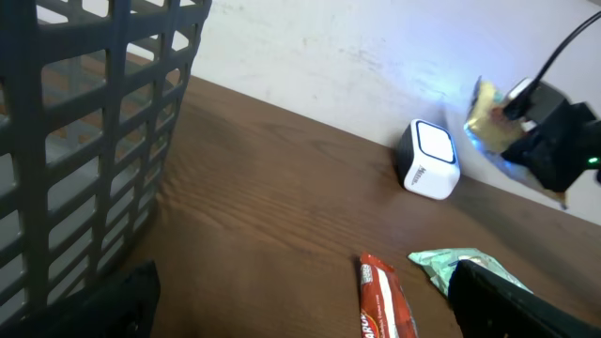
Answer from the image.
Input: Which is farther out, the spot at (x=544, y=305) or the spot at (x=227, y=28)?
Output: spot at (x=227, y=28)
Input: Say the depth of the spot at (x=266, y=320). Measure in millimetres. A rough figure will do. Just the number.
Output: 250
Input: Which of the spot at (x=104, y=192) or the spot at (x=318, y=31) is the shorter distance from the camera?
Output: spot at (x=104, y=192)
